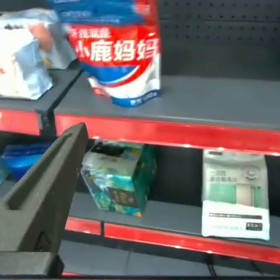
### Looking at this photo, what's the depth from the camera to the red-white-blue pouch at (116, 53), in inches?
15.4 inches

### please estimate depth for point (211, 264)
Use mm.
906 millimeters

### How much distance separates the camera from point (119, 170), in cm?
60.1 centimeters

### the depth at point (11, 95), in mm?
474 millimeters

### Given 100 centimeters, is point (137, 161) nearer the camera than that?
yes

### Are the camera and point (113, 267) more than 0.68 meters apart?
yes

